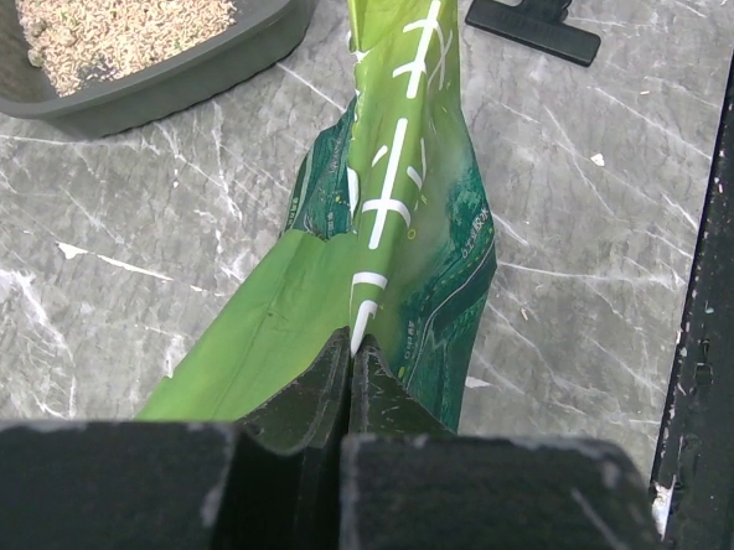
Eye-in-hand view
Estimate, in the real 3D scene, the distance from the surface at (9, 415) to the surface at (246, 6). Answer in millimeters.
around 356 millimetres
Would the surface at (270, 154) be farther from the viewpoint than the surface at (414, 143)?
yep
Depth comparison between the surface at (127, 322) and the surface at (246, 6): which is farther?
the surface at (246, 6)
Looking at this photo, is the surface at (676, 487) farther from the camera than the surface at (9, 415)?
nope
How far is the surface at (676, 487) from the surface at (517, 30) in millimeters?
around 329 millimetres
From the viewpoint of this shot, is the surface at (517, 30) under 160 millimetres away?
nope
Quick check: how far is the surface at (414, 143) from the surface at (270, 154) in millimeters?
around 241 millimetres
